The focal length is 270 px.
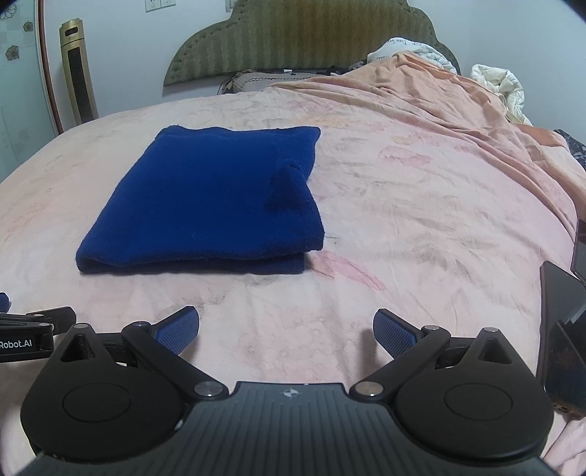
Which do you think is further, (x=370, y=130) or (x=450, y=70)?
(x=450, y=70)

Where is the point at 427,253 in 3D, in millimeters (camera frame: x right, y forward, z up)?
(116, 209, -6)

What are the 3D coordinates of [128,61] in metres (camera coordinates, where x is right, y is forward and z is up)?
(-0.891, 1.051, 1.014)

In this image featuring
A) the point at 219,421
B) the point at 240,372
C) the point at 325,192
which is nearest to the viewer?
the point at 219,421

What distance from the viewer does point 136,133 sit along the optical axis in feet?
1.571

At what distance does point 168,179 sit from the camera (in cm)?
24.6

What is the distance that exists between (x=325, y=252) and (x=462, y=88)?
0.715 metres

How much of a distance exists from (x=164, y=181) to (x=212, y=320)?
6.03 inches

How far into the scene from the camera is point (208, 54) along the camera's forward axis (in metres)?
1.166

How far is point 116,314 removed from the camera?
169 millimetres

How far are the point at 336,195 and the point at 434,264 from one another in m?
0.123

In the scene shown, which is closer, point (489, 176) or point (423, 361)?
point (423, 361)

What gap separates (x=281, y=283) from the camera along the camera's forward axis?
193mm

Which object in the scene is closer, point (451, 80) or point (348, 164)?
point (348, 164)

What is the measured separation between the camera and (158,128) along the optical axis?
488 millimetres

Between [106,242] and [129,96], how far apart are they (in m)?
1.514

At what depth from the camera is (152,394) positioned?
0.165ft

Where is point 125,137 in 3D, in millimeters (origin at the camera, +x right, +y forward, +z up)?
(-347, 470, 229)

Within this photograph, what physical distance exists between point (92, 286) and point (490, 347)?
0.264m

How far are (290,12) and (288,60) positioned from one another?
0.304 meters

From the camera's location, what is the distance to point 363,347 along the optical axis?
0.507ft

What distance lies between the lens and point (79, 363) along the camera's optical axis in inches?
2.11

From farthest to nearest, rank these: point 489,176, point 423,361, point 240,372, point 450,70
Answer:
point 450,70, point 489,176, point 240,372, point 423,361
